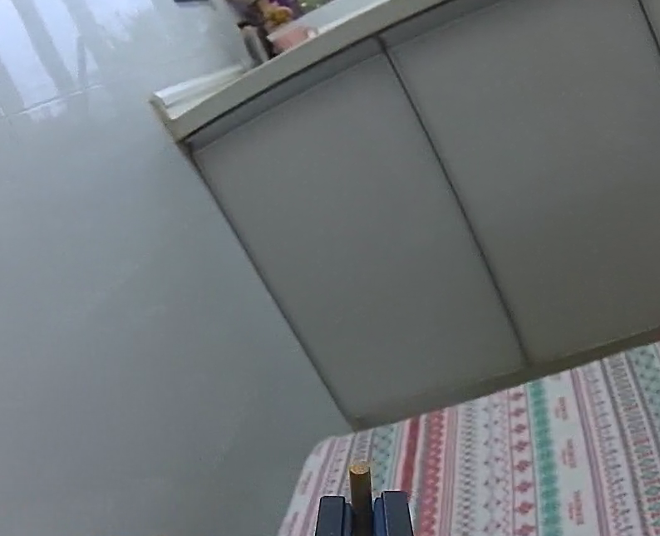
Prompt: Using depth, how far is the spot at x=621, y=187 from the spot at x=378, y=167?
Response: 39.4 centimeters.

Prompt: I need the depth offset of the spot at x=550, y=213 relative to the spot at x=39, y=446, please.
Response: 35.4 centimeters.

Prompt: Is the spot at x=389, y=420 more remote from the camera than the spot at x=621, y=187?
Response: Yes.

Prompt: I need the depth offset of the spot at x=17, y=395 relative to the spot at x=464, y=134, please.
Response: -33.3 centimeters.

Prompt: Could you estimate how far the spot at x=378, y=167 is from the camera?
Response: 98.7 centimeters.

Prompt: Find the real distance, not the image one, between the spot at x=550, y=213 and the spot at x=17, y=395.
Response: 81.1 centimeters.

